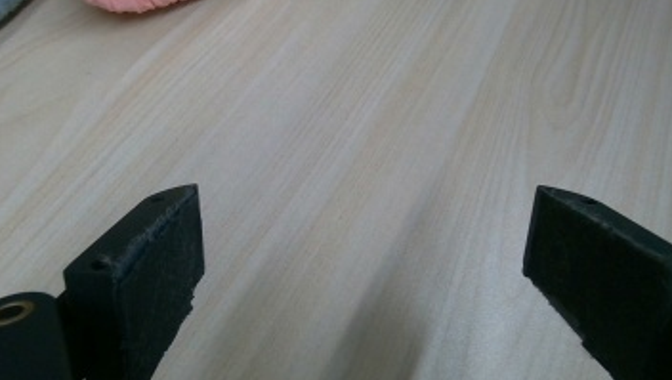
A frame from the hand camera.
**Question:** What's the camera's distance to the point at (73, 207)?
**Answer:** It's 130 mm away.

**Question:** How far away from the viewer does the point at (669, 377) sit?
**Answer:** About 67 mm.

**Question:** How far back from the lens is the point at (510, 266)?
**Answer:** Maybe 142 mm.

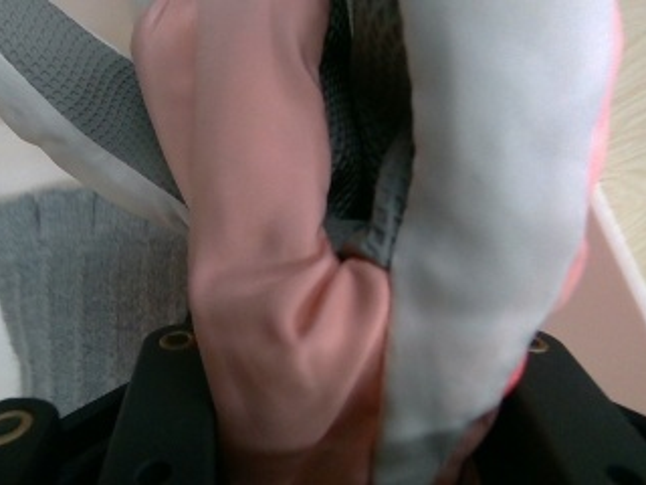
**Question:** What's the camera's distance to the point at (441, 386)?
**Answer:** It's 62 mm away.

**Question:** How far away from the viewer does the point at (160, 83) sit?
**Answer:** About 69 mm.

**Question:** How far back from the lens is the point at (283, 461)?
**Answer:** Maybe 62 mm.

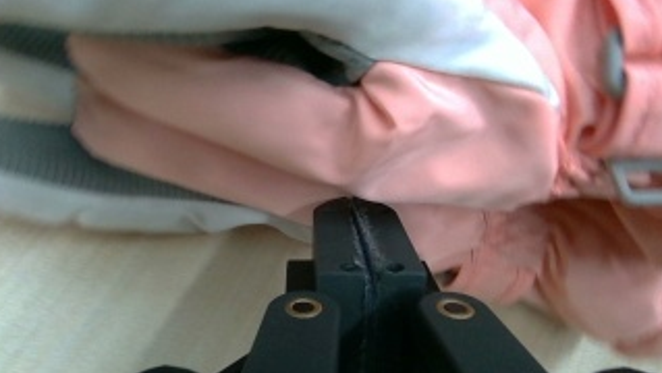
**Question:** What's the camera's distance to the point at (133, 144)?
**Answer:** It's 117 mm away.

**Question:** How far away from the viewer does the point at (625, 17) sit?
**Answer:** About 106 mm.

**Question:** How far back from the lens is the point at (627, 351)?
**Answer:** Maybe 131 mm.

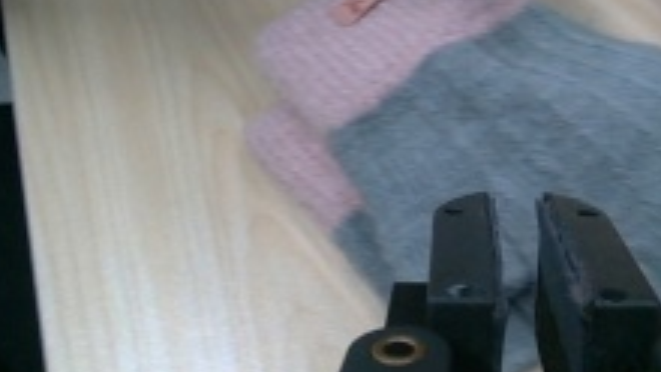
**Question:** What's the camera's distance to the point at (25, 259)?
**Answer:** It's 308 mm away.

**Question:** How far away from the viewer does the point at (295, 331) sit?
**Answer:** About 182 mm.

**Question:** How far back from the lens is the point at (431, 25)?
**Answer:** Maybe 214 mm.

